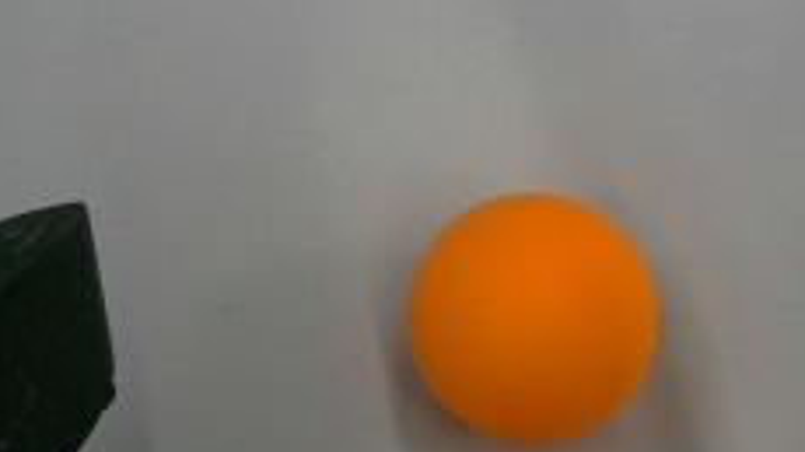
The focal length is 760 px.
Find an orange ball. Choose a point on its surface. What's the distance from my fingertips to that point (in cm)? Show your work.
Where the fingertips would meet: pixel (485, 285), depth ≈ 11.2 cm
Orange ball: pixel (533, 317), depth ≈ 11.2 cm
Forward = object depth - fingertip depth = 11.2 - 11.2 = 0.0 cm
Right of the fingertips ≈ 0.7 cm
Down from the fingertips ≈ 0.5 cm
Distance = √(forward² + right² + down²) = √(0.0² + 0.7² + 0.5²) = 0.9 cm
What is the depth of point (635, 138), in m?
0.157
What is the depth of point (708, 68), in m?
0.161
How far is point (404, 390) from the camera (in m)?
0.142
